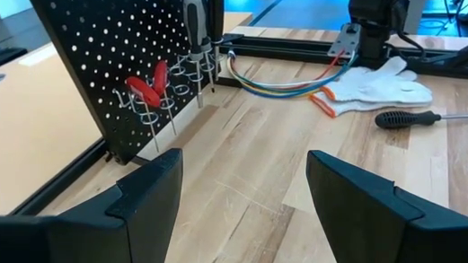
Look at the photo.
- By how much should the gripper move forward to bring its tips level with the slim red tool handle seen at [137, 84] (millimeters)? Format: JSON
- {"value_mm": 301}
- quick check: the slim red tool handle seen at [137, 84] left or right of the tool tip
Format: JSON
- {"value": "left"}
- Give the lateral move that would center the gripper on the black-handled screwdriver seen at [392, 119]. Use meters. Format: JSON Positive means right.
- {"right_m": 0.254}
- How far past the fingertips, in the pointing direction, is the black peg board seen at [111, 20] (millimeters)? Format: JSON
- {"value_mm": 305}
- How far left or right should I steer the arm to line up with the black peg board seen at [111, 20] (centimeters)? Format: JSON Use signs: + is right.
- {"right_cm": -15.3}
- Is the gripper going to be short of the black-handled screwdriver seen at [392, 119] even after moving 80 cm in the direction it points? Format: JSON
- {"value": false}
